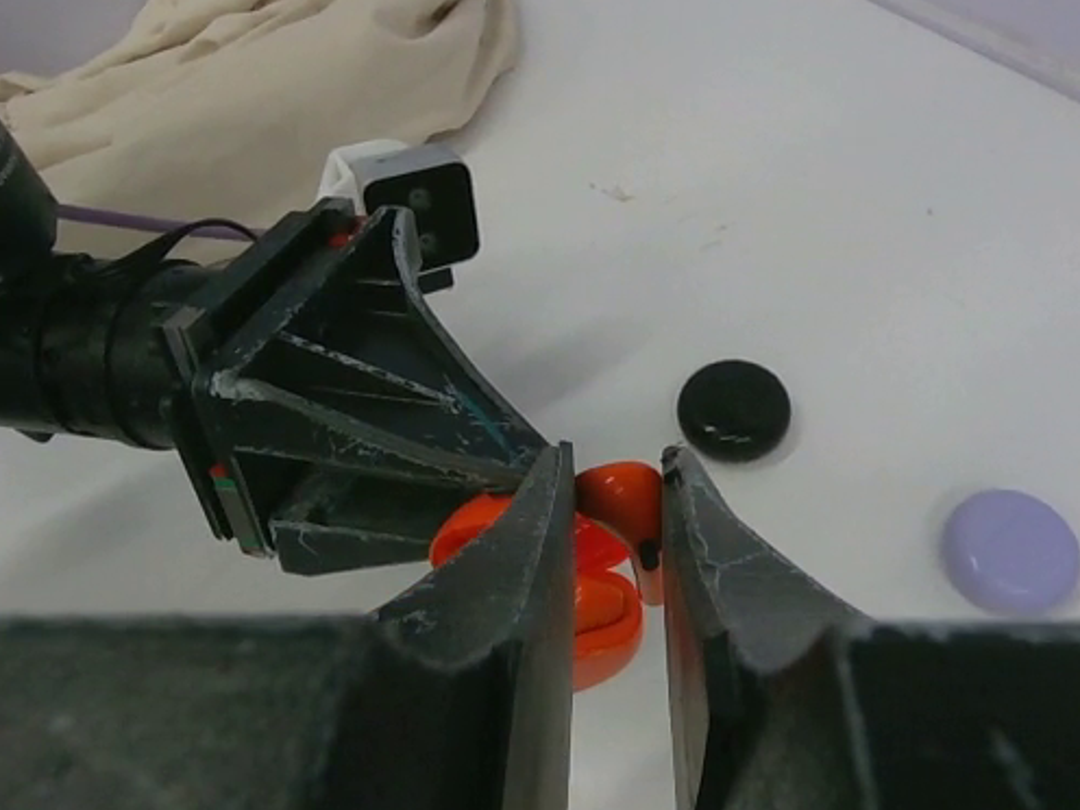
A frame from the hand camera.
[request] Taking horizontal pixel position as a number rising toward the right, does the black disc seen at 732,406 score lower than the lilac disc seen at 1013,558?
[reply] Yes
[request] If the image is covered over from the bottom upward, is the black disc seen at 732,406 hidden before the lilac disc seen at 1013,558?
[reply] No
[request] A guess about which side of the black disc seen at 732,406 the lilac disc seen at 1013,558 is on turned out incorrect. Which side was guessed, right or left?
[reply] Left
